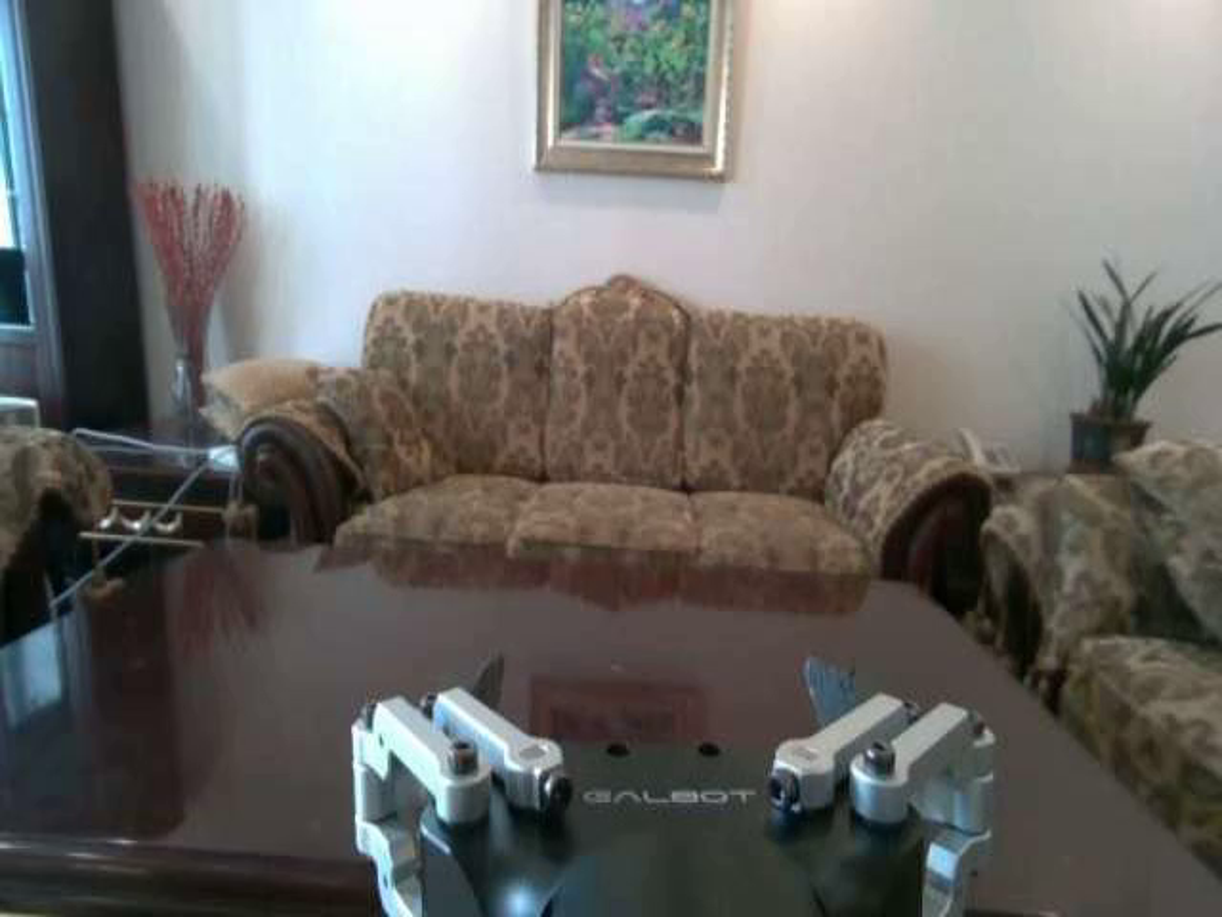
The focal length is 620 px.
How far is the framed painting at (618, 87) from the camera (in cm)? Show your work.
Physical size ≈ 79.6 cm
Edges: (540, 86), (729, 89)
Size in pixels = √((729 − 540)² + (89 − 86)²) = 189 px
Distance = focal length × physical size / size in pixels = 620 × 79.6 / 189 = 261.1 cm
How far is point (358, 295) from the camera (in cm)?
279.9
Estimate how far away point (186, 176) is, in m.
2.764
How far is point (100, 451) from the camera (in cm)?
220.0
